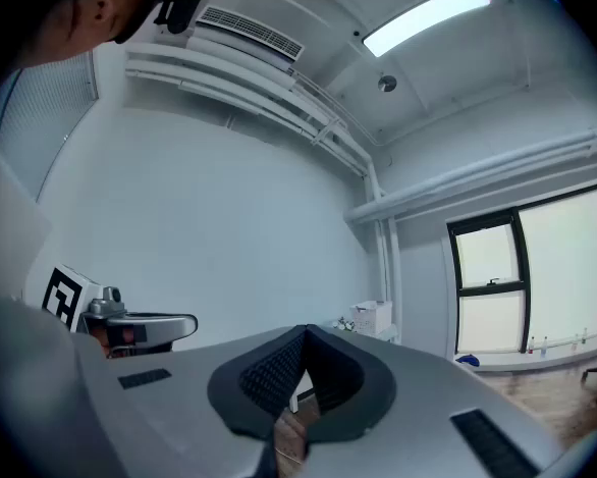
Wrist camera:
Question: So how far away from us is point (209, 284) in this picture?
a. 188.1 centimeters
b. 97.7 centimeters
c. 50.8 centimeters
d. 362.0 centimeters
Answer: b

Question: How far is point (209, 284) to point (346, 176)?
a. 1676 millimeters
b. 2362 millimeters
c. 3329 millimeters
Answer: b

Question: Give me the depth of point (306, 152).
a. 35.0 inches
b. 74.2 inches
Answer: b

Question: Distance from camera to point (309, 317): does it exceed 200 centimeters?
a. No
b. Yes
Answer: a

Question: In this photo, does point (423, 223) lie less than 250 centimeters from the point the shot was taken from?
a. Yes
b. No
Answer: a

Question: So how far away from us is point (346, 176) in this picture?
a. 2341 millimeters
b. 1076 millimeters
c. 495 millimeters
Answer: a

